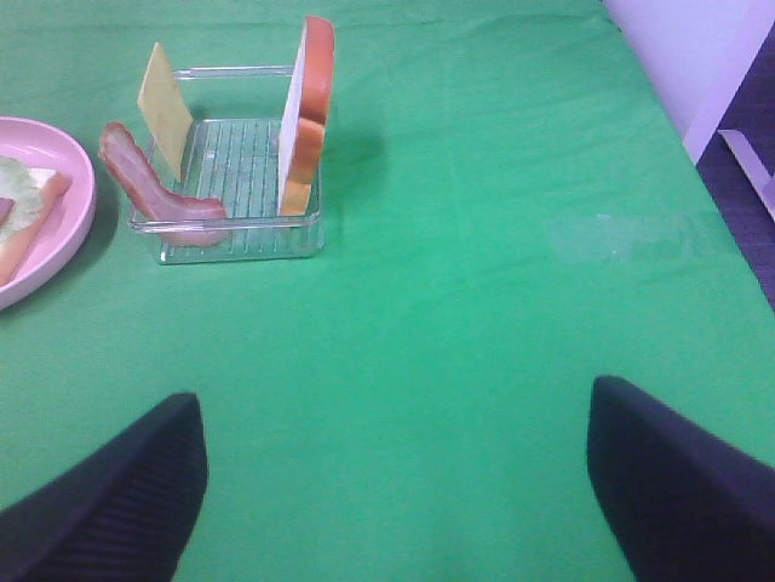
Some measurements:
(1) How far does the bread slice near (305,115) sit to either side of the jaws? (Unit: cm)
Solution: It comes to 4.8 cm to the left.
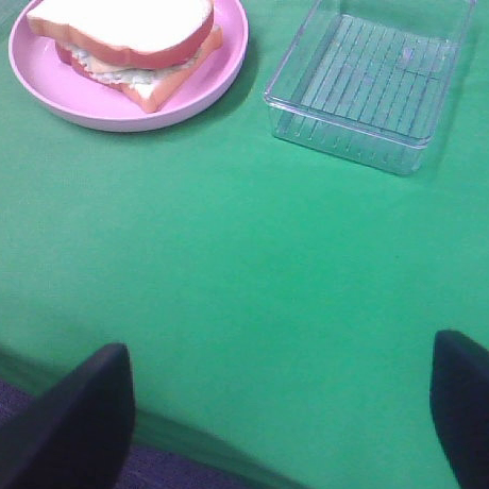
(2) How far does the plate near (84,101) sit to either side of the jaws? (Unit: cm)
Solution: It comes to 15.3 cm to the left.
